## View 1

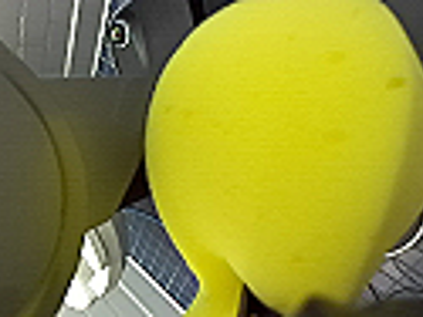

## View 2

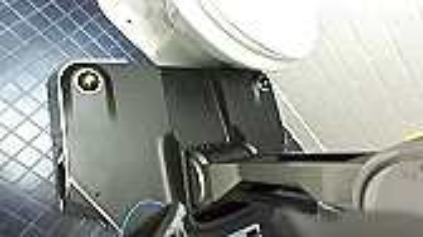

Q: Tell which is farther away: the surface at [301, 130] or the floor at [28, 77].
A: surface at [301, 130]
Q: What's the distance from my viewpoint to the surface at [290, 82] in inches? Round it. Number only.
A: 41
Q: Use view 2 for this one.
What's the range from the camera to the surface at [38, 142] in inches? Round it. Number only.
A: 26
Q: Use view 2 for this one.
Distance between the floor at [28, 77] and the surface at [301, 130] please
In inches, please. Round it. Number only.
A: 48
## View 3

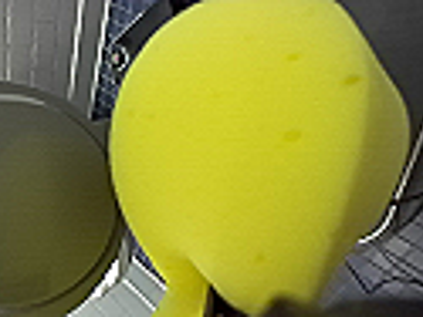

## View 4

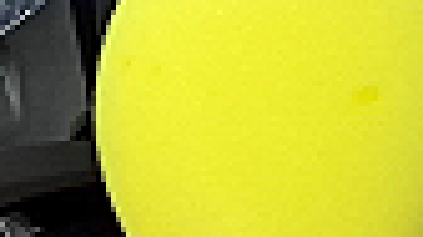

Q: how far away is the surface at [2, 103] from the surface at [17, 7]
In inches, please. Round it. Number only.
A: 20
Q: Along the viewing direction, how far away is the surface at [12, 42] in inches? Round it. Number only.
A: 25
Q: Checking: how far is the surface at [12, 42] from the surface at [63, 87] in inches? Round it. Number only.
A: 5
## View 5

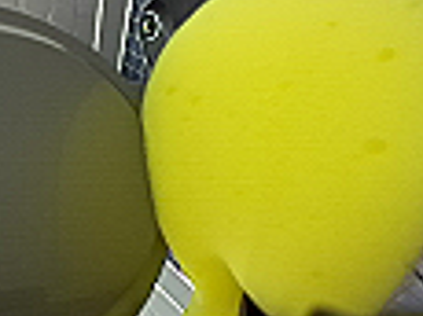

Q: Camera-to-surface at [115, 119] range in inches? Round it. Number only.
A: 5
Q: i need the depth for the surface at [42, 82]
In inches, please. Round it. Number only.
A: 4
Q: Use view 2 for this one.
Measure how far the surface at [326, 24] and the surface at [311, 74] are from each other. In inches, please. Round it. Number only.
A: 9
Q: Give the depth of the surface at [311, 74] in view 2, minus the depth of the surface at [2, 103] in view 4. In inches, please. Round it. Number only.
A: 12
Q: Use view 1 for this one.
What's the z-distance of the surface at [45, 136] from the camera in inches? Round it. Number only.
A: 4
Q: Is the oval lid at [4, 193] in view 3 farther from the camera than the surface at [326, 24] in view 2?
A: No
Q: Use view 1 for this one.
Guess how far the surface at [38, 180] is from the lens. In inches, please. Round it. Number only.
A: 4
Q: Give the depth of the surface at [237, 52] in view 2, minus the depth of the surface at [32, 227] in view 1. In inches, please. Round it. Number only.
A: 18
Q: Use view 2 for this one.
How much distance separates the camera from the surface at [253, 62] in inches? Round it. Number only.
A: 23
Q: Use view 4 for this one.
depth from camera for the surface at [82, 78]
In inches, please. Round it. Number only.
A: 23
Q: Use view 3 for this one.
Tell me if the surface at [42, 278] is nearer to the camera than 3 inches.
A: No
